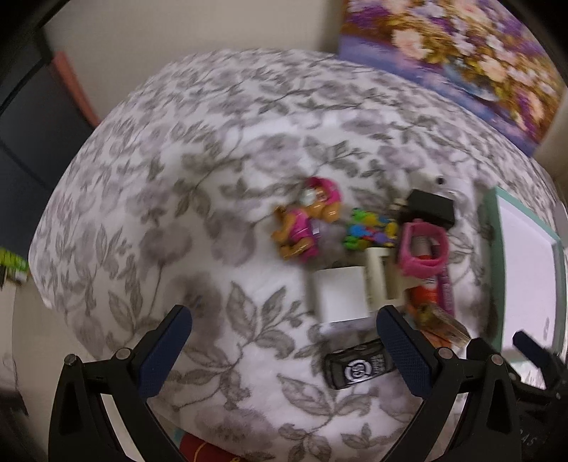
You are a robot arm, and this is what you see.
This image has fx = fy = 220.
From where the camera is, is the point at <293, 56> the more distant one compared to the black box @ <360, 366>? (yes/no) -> Yes
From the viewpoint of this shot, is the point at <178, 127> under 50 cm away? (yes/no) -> Yes
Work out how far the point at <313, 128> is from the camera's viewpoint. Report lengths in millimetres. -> 255
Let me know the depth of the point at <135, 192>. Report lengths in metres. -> 0.236
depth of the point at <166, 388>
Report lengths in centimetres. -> 15.6
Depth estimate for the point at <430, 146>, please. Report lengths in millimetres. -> 242
